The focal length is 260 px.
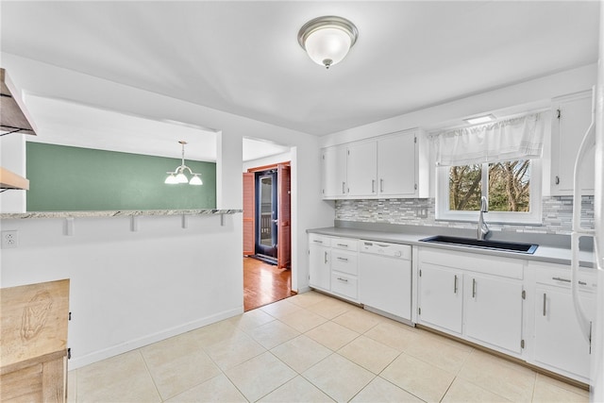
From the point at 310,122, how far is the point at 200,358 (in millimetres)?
2740

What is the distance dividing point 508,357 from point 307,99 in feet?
9.29

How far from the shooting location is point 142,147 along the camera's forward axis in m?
5.12

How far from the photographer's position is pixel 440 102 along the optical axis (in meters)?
2.66

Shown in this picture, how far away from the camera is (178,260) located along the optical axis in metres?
2.56

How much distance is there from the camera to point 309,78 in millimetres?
2164

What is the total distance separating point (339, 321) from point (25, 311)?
2467 mm

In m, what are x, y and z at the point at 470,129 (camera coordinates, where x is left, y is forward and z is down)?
(-1.80, 2.77, -0.77)

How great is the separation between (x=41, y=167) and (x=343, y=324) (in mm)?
5631

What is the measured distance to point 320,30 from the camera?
148 cm

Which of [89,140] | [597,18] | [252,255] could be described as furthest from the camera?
[252,255]

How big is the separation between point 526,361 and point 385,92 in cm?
248

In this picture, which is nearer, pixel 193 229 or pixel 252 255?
pixel 193 229

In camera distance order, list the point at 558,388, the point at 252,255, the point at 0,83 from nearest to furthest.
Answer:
1. the point at 0,83
2. the point at 558,388
3. the point at 252,255

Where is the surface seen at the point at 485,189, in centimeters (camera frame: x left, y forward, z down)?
(-198, 279, -13)

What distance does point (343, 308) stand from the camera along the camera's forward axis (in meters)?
3.15

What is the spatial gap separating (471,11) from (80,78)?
8.98 feet

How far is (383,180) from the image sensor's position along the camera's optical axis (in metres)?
3.22

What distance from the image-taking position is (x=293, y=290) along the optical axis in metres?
3.68

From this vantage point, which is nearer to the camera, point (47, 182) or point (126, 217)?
point (126, 217)

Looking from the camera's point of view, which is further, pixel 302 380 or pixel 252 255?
pixel 252 255

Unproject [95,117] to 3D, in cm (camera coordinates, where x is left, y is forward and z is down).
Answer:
(261, 328, -106)

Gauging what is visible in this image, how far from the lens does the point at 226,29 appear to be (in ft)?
5.13
